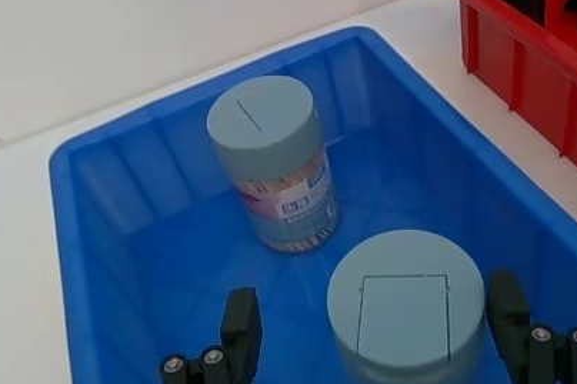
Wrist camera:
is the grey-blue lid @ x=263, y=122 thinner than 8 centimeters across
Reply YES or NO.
YES
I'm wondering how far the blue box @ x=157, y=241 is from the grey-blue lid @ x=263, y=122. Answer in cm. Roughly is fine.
11
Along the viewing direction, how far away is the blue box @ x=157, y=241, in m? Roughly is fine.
0.31
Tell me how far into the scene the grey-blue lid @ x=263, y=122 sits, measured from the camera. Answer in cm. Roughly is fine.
24
